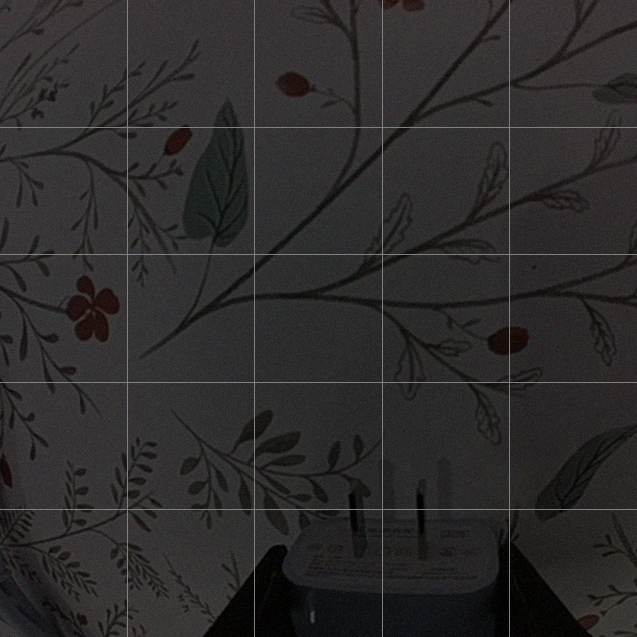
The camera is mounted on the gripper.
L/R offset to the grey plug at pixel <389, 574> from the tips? 0.1 centimetres left, more or less.
